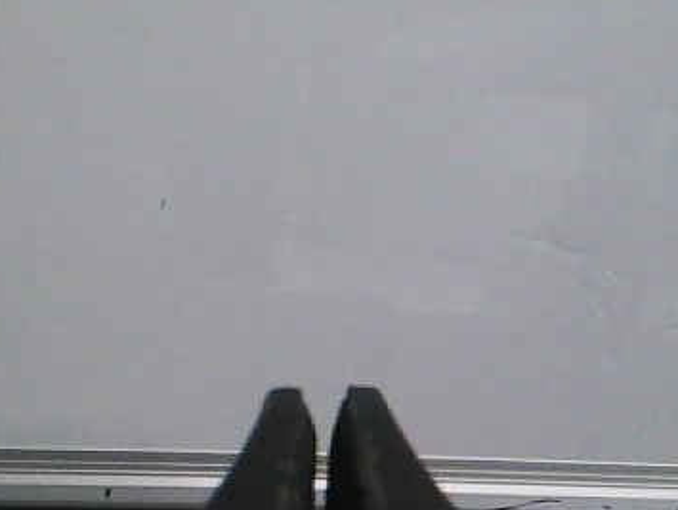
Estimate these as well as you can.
further back: pixel (x=484, y=384) or the board near (x=287, y=54) - pixel (x=484, y=384)
pixel (x=442, y=182) z distance from camera - 27 centimeters
pixel (x=344, y=167) z-depth - 27 centimeters
direct distance the board near (x=287, y=54)–pixel (x=434, y=81) - 4 centimeters
deeper of pixel (x=524, y=342) and pixel (x=132, y=27) - pixel (x=524, y=342)
pixel (x=455, y=54) depth estimate - 26 centimeters
pixel (x=434, y=81) depth - 26 centimeters
